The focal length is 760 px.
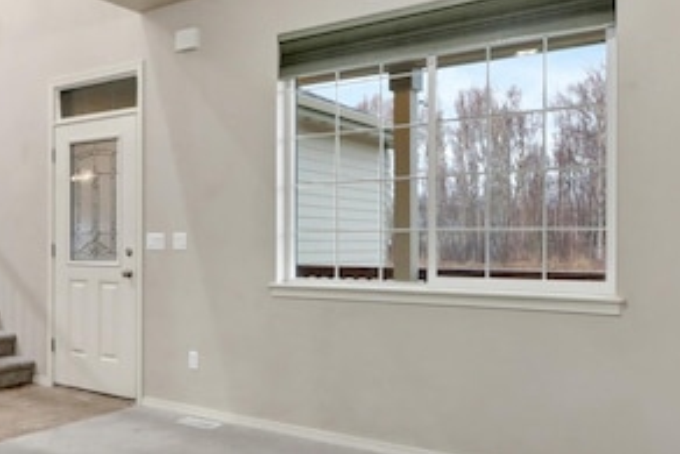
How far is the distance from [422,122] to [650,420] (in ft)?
5.74

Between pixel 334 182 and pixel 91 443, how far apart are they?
1.96 meters

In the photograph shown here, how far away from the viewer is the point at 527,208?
3791 millimetres

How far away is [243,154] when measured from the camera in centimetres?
446

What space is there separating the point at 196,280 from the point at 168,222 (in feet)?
1.43

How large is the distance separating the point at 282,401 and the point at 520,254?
5.09 feet

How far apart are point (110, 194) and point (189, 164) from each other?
83 cm

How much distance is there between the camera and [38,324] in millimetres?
5455

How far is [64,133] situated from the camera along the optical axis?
5327 millimetres

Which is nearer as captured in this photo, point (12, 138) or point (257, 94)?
point (257, 94)

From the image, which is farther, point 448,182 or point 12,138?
point 12,138

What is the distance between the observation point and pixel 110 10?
5.12 metres

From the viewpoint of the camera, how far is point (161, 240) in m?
4.80

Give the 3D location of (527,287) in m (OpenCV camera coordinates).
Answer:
(0.85, 0.29, 3.74)

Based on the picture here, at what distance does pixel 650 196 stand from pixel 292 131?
75.5 inches

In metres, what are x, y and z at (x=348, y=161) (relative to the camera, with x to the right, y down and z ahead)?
(0.03, -0.37, 4.33)

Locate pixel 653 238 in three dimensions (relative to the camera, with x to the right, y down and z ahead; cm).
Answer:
(127, 5, 339)

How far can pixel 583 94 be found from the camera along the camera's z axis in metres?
3.69

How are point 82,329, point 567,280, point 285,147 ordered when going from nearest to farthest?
1. point 567,280
2. point 285,147
3. point 82,329

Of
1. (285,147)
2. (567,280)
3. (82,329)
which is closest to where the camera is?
(567,280)

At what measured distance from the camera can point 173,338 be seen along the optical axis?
4.76m

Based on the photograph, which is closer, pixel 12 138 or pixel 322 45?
pixel 322 45

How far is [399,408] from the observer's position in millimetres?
3961
